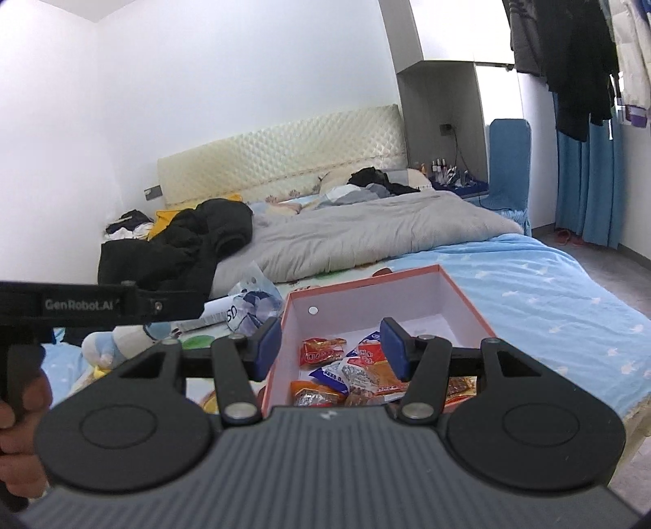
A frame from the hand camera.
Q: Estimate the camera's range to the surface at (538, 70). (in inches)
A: The depth is 37.9in.
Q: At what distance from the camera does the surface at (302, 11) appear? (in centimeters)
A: That's 170.1cm.
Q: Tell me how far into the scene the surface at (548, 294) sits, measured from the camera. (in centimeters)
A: 55.6cm or so.
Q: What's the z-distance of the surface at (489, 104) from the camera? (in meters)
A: Maybe 1.568m.
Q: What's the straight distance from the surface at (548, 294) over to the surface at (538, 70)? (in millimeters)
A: I'd say 1136mm.
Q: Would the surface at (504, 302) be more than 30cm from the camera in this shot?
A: Yes.
